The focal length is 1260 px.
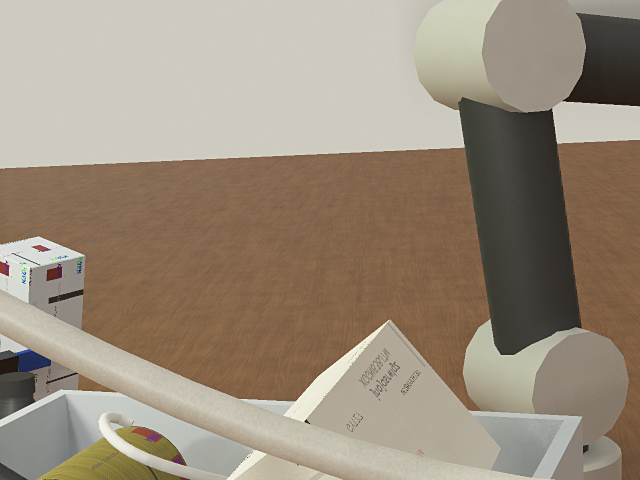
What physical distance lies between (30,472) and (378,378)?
32.7 cm

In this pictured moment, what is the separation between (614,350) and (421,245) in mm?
1548

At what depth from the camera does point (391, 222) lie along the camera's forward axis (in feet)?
10.113

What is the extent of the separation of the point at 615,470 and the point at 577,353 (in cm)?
12.2

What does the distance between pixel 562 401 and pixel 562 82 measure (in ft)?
0.938

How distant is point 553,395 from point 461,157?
3706 millimetres

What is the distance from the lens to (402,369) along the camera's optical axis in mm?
746

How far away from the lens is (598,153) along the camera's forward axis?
15.330ft

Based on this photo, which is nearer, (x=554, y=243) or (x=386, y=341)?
(x=386, y=341)

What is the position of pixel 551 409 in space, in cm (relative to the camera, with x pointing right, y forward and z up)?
(20.8, 113.1, -15.2)

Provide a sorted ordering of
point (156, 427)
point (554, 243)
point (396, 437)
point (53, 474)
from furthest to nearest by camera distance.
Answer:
1. point (554, 243)
2. point (156, 427)
3. point (53, 474)
4. point (396, 437)

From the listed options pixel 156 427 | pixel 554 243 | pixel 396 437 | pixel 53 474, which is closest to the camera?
pixel 396 437

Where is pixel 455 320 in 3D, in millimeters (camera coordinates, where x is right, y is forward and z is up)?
(209, 1942, -124)

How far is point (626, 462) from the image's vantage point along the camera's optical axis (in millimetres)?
1252

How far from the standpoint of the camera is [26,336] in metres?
0.334

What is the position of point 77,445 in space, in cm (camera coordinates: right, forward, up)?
(-18.6, 96.5, -15.8)

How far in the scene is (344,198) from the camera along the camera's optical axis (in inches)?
143.28

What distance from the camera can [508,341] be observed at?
3.806 ft

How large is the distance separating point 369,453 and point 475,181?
0.846 m

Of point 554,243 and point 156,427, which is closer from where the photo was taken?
point 156,427

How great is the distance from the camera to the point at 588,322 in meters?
1.882

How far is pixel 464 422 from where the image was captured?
76.1 centimetres

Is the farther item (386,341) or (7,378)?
(7,378)
